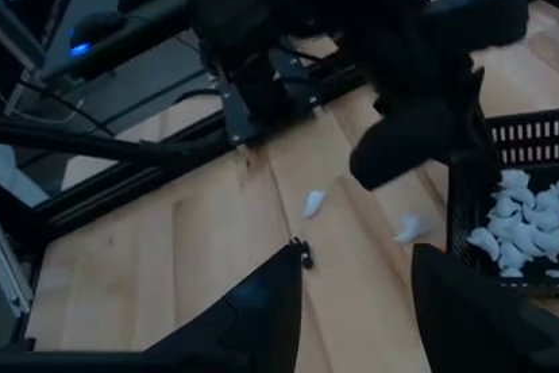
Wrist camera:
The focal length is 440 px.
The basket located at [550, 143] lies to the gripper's right.
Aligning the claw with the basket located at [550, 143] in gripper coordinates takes 7.5 inches to the right and 1.7 inches down.
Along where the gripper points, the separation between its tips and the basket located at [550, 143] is 10.5 inches.
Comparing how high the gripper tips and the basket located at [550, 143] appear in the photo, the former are lower.
